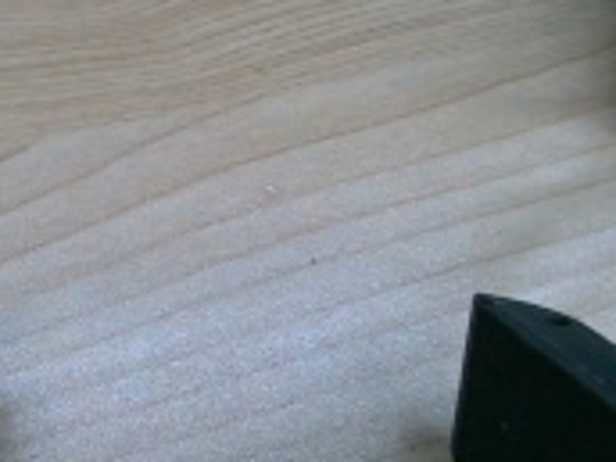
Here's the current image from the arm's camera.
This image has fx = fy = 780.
**Question:** Find the distance between point (359,141) and the camera. Measure in inches.
**Answer:** 5.8 inches

**Question:** Could you tell me how far apart point (359,141) and point (599,69) really are? Measure in inches.
**Answer:** 2.1 inches

**Question:** So how far away from us is point (19,116) in this picture? Measure in inches.
**Answer:** 5.3 inches

**Question:** How do point (599,69) and point (12,302) compare, which is closer to the camera?
**Answer:** point (12,302)

